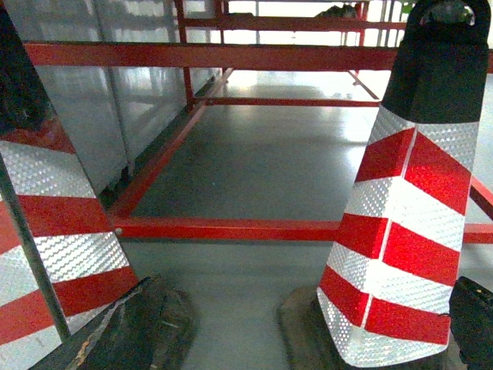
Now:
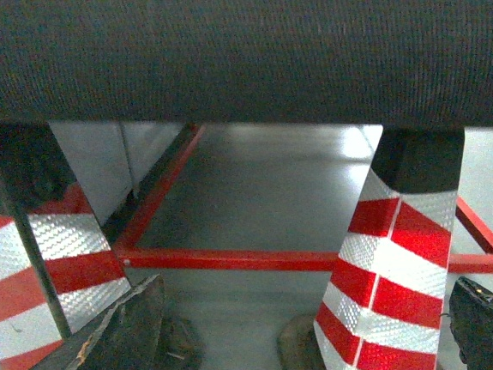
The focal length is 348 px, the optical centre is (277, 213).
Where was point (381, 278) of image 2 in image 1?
[393, 224]
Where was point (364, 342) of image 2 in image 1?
[374, 299]
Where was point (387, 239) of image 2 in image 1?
[401, 178]
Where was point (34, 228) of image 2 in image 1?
[5, 157]
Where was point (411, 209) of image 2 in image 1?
[427, 142]
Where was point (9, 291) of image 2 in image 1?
out of view
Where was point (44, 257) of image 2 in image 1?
[16, 191]
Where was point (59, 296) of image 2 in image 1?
[35, 239]
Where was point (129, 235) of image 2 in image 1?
[123, 205]
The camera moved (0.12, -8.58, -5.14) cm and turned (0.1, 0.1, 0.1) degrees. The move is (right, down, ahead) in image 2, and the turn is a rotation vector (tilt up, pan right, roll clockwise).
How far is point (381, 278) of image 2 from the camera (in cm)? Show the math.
Same point in image 1: (393, 224)
Lens distortion: small
Corrected for the turn = (393, 224) rotated by (-0.1, -0.1, -0.1) degrees = (392, 224)
Disparity in y = 224 − 278 = -54 px
Pixels from centre = 224 − 213 = 11 px
Depth = (focal length × move down − pixels from centre × move ahead) / disparity = (348 × (-8.58) − 11 × (-5.14)) / (-54) = (-2985.84 − (-56.54)) / (-54) = -2929.3 / (-54) = 54.2 cm
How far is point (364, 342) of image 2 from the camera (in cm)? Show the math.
Same point in image 1: (374, 299)
Lens distortion: small
Corrected for the turn = (374, 299) rotated by (-0.1, -0.1, -0.1) degrees = (374, 299)
Disparity in y = 299 − 342 = -43 px
Pixels from centre = 299 − 213 = 86 px
Depth = (focal length × move down − pixels from centre × move ahead) / disparity = (348 × (-8.58) − 86 × (-5.14)) / (-43) = (-2985.84 − (-442.04)) / (-43) = -2543.8 / (-43) = 59.2 cm
